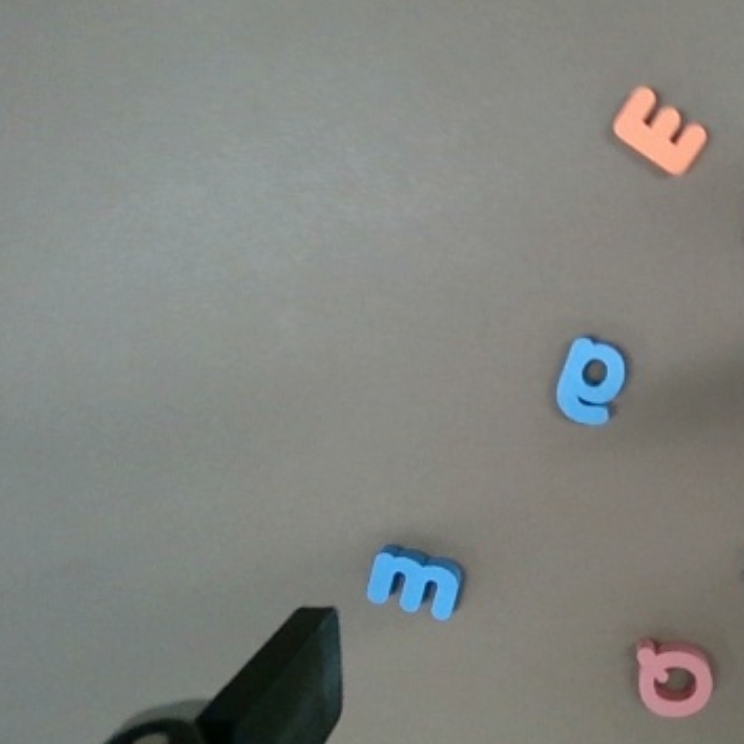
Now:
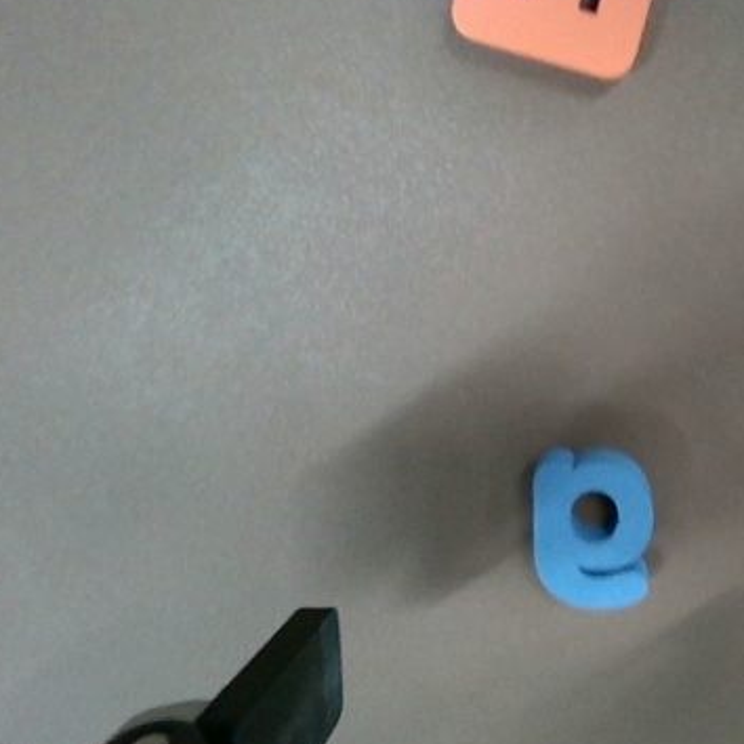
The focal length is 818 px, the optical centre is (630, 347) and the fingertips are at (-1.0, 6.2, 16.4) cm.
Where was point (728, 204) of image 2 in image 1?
[705, 247]
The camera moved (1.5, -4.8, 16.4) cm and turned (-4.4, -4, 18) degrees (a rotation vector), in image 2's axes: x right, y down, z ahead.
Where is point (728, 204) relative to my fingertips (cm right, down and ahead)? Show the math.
In image 1: (705, 247)
Lens distortion: small
Corrected for the turn = (705, 247) rotated by (4.4, 4, -18) degrees = (718, 155)
Shift in y = 155 − 204 = -49 px
Pixels from centre = 155 − 347 = -192 px
Depth = (focal length × move down − pixels from centre × move ahead) ÷ shift = (818 × (-4.8) − (-192) × 16.4) ÷ (-49) = (-3926.4 − (-3148.8)) ÷ (-49) = -777.6 ÷ (-49) = 15.9 cm
Right of the camera = (x − centre x) × depth ÷ focal length = (728 − 630) × 15.9 ÷ 818 = 1.9 cm
Down from the camera = (y − centre y) × depth ÷ focal length = (204 − 347) × 15.9 ÷ 818 = -2.8 cm
Offset = (right, down, depth) − fingertips = (1.9, -2.8, 15.9) − (-1.0, 6.2, 16.4) = (2.9, -9.0, -0.5) cm
Between the fingers? no
